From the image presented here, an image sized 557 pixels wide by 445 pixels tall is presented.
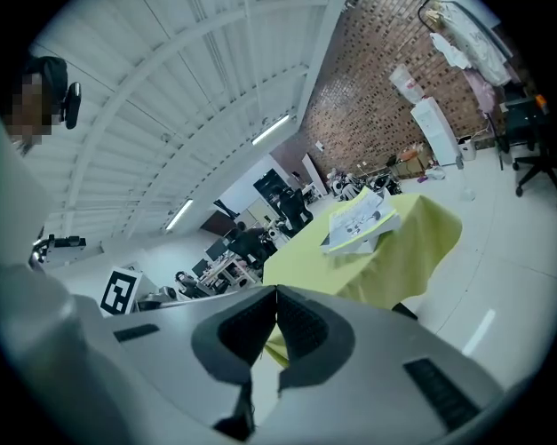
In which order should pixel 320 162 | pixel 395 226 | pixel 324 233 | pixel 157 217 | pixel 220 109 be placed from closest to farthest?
pixel 395 226, pixel 324 233, pixel 220 109, pixel 157 217, pixel 320 162

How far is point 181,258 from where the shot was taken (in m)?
3.68

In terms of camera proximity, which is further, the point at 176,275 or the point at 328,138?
the point at 328,138

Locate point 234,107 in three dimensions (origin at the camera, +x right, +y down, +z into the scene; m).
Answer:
(-0.808, -2.115, 1.964)

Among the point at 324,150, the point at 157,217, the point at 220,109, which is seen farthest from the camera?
the point at 324,150

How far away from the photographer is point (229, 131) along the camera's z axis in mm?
2650

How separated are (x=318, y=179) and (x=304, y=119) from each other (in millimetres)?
2369

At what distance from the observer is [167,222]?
3.71 metres

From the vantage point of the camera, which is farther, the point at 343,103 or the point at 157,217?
the point at 157,217

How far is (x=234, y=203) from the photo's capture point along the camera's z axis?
20.954 ft

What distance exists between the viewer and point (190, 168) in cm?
274.6

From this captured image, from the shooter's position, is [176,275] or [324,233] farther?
[176,275]

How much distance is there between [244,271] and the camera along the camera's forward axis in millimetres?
2775

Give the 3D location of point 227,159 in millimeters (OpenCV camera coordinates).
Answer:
(-1512, -1896, 3674)

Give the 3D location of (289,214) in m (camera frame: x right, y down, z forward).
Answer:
(0.179, -0.134, 2.246)

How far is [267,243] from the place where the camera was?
8.815 feet

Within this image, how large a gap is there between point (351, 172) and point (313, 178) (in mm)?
2204

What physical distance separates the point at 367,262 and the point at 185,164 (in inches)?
136.82

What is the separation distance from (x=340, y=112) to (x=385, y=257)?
3.38 meters

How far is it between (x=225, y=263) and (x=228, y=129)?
10.067 feet

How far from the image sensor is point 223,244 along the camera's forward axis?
3509mm

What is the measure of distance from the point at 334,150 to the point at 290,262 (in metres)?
4.00

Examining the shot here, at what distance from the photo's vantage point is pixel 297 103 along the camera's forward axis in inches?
123.77
